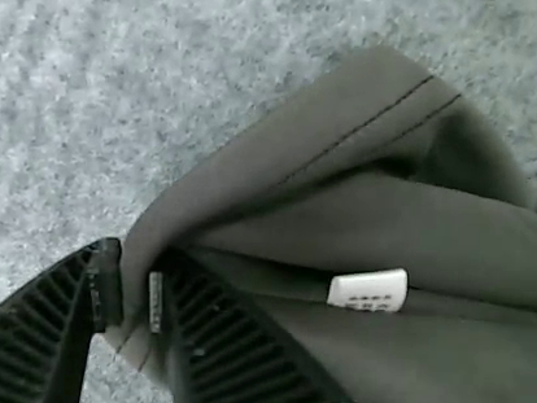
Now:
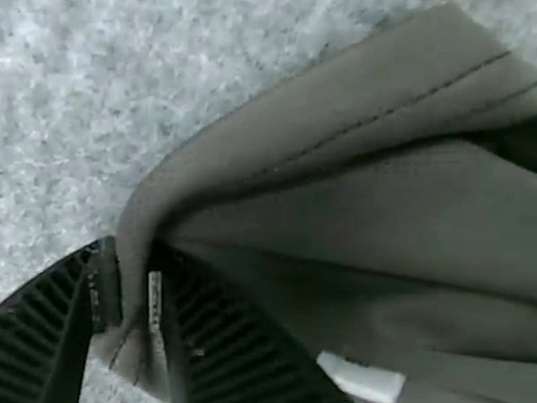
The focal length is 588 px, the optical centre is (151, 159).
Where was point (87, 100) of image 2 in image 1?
[100, 111]
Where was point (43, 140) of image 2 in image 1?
[63, 143]
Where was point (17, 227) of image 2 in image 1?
[39, 214]
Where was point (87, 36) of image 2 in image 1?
[102, 61]
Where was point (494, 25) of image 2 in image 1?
[419, 59]
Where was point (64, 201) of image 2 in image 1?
[78, 193]
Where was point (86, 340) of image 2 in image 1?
on the gripper
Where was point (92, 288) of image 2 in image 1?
on the gripper
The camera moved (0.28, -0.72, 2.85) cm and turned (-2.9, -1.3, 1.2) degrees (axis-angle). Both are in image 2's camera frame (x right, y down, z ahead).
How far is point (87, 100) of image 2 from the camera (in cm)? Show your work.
In image 1: (100, 111)
Lens distortion: small
With the camera's turn undone = (100, 111) rotated by (2.9, 1.3, -1.2) degrees = (112, 82)
Shift in x = 112 - 87 = 25 px
Pixels from centre = 112 - 151 = -39 px
Depth = (focal length * move right - pixels from centre * move ahead) / shift = (588 * 0.28 - (-39) * 2.85) / 25 = (164.64 - (-111.15)) / 25 = 275.79 / 25 = 11.0 cm
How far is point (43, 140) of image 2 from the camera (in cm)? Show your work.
In image 1: (63, 143)
Lens distortion: small
With the camera's turn undone = (63, 143) rotated by (2.9, 1.3, -1.2) degrees = (76, 115)
Shift in x = 76 - 43 = 33 px
Pixels from centre = 76 - 151 = -75 px
Depth = (focal length * move right - pixels from centre * move ahead) / shift = (588 * 0.28 - (-75) * 2.85) / 33 = (164.64 - (-213.75)) / 33 = 378.39 / 33 = 11.5 cm
